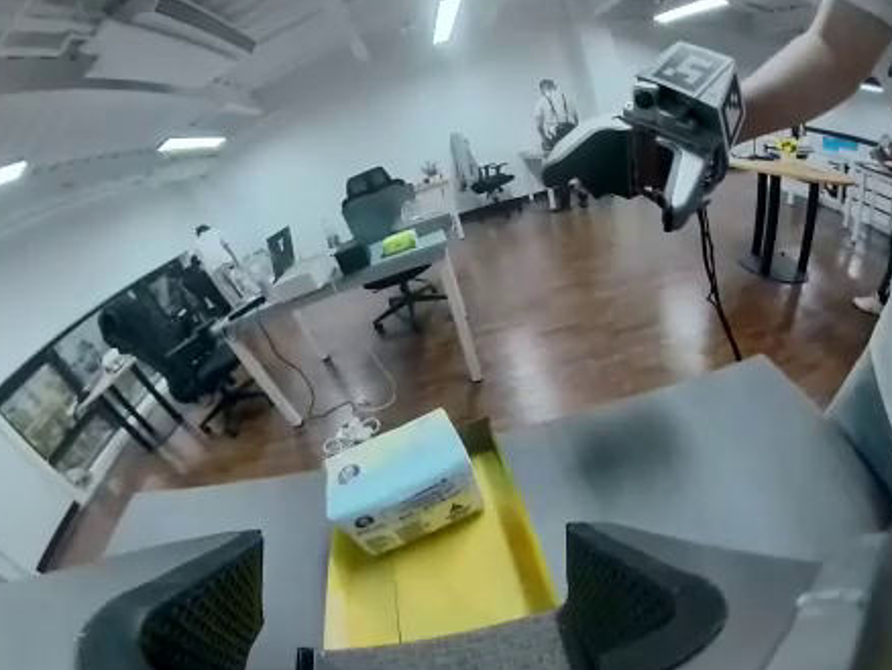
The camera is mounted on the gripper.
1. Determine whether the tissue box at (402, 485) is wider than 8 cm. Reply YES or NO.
YES
